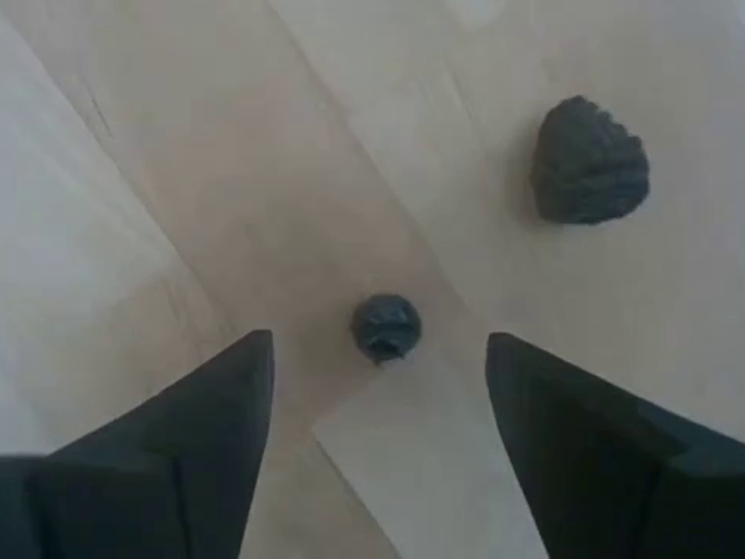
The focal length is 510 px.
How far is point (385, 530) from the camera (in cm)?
10.9
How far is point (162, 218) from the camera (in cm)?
10.1
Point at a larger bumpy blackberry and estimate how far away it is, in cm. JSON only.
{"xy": [590, 160], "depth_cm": 9.5}
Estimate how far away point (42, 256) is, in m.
0.100
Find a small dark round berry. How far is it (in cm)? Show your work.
Location: (388, 325)
Edges: (353, 338), (418, 316)
Apparent size = √((418 - 353)² + (338 - 316)²) = 69 px
Real size ≈ 1.4 cm
Depth = focal length × real size / apparent size = 510 × 1.4 / 69 = 10.3 cm
